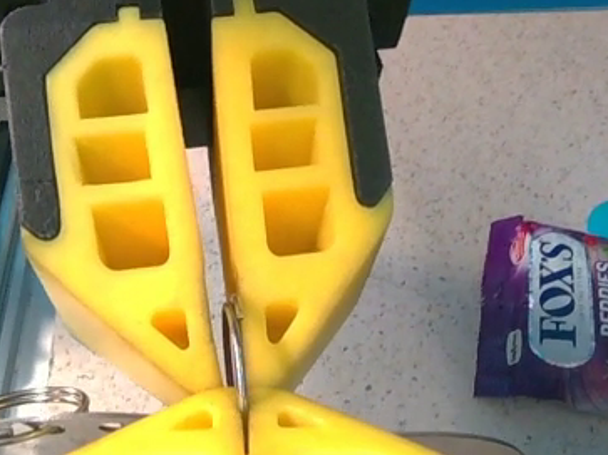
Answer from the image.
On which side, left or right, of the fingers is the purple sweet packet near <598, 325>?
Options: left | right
right
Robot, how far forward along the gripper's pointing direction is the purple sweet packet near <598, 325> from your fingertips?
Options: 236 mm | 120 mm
236 mm
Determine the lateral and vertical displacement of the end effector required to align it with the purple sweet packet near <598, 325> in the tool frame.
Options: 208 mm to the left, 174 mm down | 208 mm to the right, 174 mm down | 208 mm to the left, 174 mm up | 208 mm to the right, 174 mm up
208 mm to the right, 174 mm down
